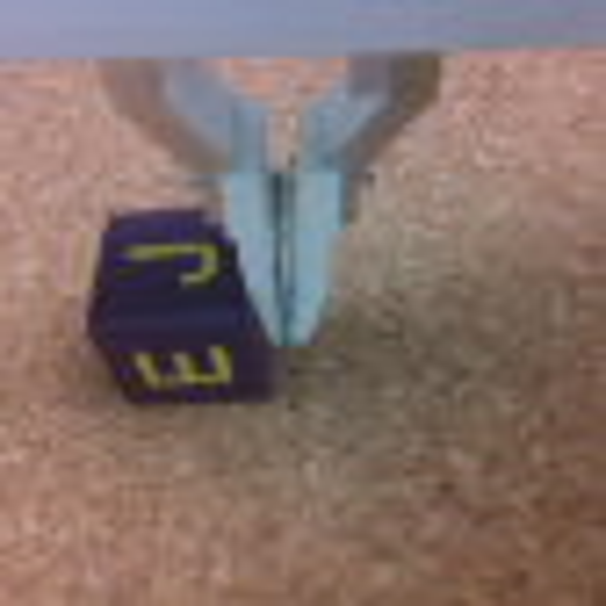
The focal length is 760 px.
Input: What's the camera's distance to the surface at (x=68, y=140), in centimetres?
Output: 25 cm
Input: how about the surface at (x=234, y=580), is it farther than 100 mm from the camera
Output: yes
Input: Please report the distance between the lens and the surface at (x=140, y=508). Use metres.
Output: 0.18 m
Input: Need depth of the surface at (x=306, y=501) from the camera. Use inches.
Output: 7 in
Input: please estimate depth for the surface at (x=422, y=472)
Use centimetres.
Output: 18 cm
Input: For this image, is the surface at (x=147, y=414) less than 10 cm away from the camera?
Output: no
